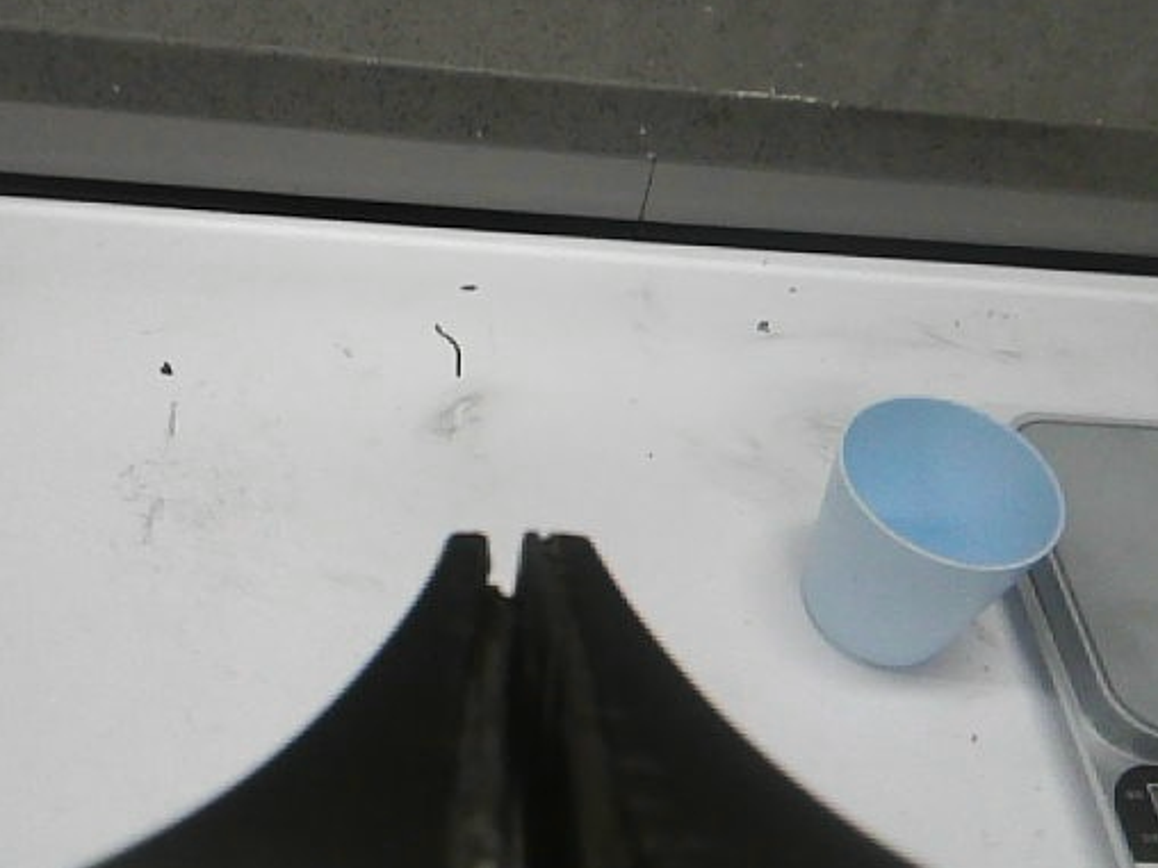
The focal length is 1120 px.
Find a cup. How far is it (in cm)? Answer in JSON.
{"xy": [942, 502], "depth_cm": 43.4}
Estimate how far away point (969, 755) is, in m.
0.403
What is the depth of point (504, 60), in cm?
52.1
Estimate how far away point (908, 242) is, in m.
0.607
